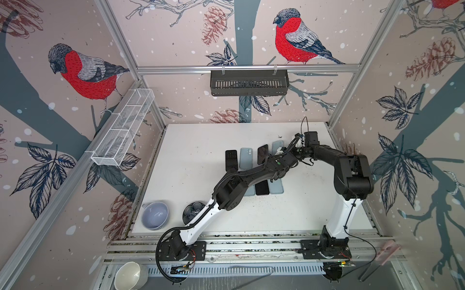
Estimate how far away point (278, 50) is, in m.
0.93
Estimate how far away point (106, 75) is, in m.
0.78
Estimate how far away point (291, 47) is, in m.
0.91
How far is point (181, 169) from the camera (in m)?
1.02
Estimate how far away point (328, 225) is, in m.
0.67
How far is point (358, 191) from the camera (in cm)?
53.9
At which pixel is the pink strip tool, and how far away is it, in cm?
(390, 248), 75.1 cm
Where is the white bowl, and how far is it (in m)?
(131, 275), 0.685 m
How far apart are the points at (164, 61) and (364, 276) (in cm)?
132.3
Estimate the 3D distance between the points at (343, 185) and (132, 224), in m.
0.92
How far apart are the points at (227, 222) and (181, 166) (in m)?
0.41
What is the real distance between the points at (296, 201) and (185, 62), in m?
0.94
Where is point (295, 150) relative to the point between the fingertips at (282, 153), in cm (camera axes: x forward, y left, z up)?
-9.9, -4.2, 2.0
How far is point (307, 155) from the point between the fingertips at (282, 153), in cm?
20.9
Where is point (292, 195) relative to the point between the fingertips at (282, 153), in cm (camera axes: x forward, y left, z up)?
-11.5, -2.5, -20.9
